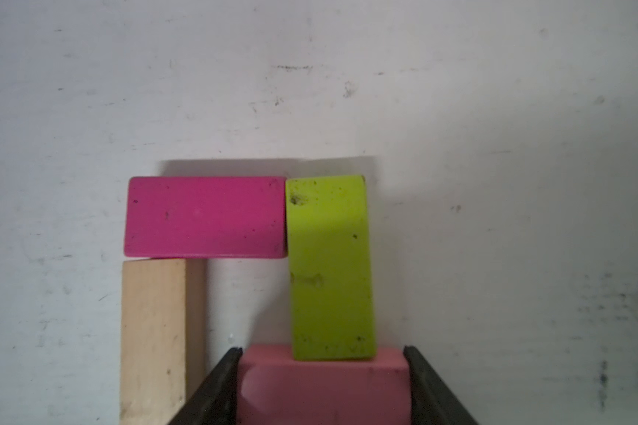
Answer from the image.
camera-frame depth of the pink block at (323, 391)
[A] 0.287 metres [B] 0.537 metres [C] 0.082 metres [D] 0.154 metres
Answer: [C] 0.082 metres
